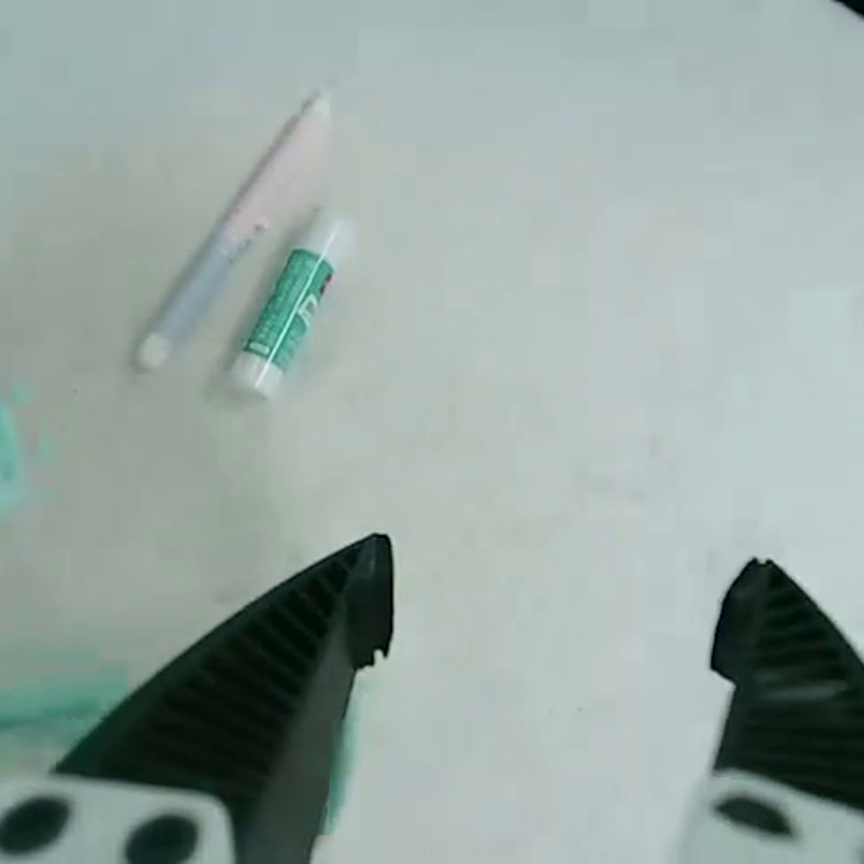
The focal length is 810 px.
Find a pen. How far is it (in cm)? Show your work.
Pixel: (274, 188)
Edge pixels: (152, 369), (329, 113)
Size in the image = sqrt((329 - 152)^2 + (369 - 113)^2) = 311 px
True size: about 13.4 cm
Distance from the camera = focal length * true size / size in the image = 810 * 13.4 / 311 = 34.9 cm
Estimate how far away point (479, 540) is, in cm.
32.9
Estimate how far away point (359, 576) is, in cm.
12.6
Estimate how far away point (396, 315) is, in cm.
34.1
